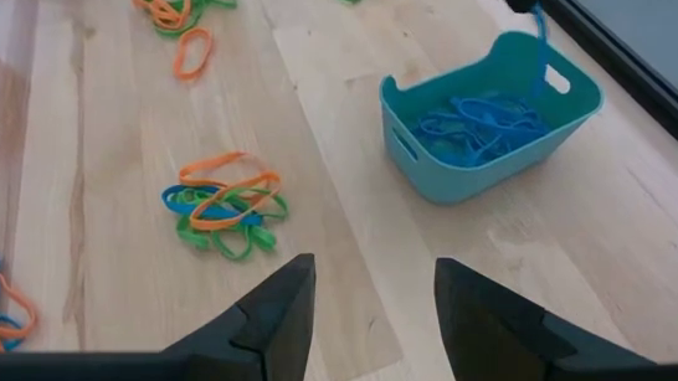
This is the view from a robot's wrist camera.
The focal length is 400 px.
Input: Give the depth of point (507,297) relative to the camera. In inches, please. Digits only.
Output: 3.1
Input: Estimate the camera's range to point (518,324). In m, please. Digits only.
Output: 0.068
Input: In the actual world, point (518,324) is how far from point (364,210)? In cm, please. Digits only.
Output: 23.9
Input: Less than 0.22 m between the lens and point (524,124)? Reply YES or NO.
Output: NO.
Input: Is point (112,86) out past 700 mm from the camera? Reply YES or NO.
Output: NO.
